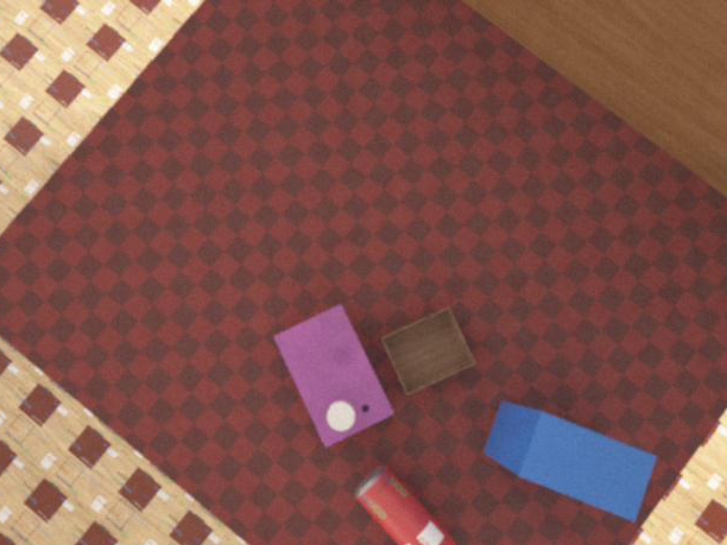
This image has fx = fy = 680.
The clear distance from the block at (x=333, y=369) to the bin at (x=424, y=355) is 2.5 centimetres.
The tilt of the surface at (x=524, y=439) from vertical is 0°.
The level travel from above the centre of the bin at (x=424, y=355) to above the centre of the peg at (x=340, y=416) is 13.3 centimetres.
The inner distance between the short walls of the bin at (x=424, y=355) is 9.1 centimetres.
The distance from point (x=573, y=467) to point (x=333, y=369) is 29.5 centimetres.
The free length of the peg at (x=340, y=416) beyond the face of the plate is 4.5 centimetres.
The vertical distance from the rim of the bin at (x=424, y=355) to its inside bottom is 3.2 centimetres.
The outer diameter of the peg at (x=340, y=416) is 3.2 centimetres.
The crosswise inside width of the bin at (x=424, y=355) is 7.5 centimetres.
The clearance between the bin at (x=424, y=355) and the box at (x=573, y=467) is 6.2 centimetres.
